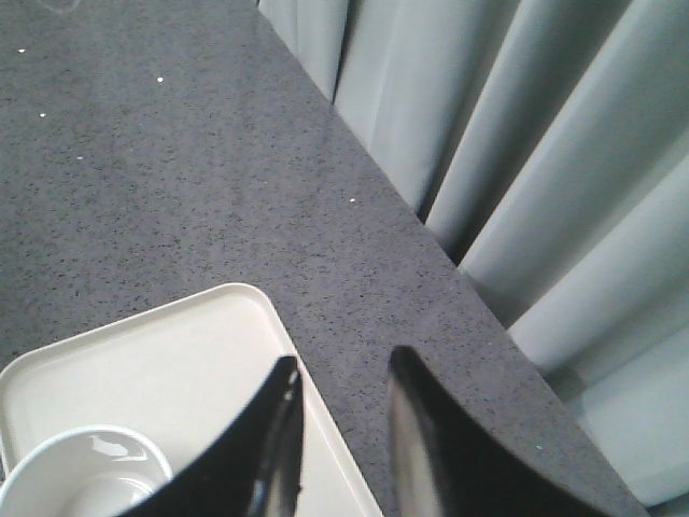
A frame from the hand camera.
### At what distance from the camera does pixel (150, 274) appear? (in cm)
The camera is 48.6cm from pixel (150, 274).

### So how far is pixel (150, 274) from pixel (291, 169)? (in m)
That's roughly 0.198m.

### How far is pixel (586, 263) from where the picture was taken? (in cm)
42.5cm from the camera.

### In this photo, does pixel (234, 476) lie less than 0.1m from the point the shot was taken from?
yes

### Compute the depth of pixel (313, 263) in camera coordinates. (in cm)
It's 52.7cm away.

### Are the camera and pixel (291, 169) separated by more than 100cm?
no

